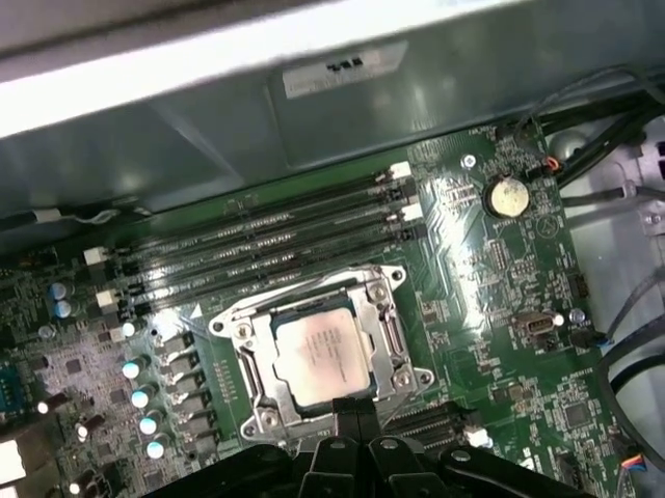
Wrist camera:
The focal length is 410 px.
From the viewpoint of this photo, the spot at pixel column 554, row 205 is 22 cm away.
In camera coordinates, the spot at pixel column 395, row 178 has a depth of 20 cm.
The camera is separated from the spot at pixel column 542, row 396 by 22 cm.
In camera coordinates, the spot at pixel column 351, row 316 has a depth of 20 cm.
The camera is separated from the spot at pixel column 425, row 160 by 21 cm.
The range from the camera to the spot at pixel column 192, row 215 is 21 cm.
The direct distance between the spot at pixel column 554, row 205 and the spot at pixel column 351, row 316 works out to 12 cm.
